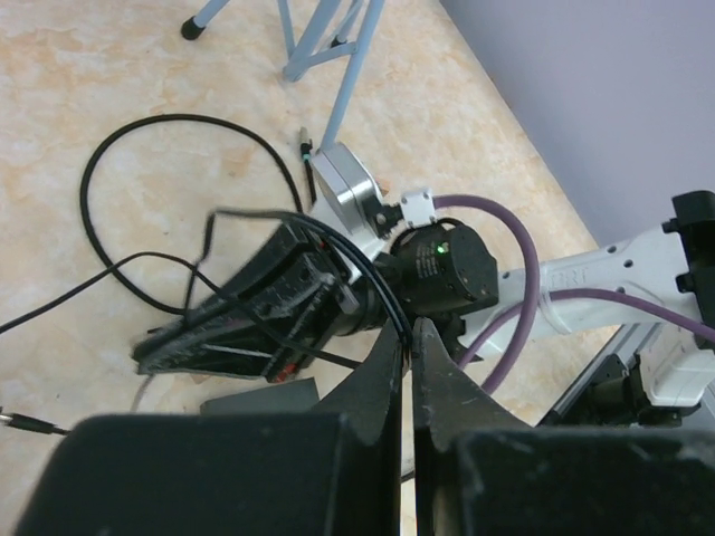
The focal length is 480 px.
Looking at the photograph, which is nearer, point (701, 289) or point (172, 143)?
point (701, 289)

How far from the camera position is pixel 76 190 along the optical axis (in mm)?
460

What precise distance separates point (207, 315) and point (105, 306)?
0.585ft

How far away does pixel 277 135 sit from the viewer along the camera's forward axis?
0.588m

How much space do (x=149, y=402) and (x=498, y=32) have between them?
854 mm

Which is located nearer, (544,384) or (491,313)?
(491,313)

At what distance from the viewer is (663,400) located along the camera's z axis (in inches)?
19.67

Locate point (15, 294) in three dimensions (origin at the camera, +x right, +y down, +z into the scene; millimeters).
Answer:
(-267, 21, 407)

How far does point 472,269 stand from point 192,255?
0.930ft

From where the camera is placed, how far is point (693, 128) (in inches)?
27.81

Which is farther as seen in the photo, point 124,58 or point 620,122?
point 620,122

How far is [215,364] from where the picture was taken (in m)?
0.323

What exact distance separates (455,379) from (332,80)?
0.642 meters

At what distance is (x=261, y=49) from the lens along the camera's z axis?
2.068 feet

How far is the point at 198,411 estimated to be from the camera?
43.2 cm

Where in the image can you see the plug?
(12, 422)

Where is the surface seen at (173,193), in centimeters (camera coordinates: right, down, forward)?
(-18.1, -7.4, 50.0)

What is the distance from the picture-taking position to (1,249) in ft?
1.365
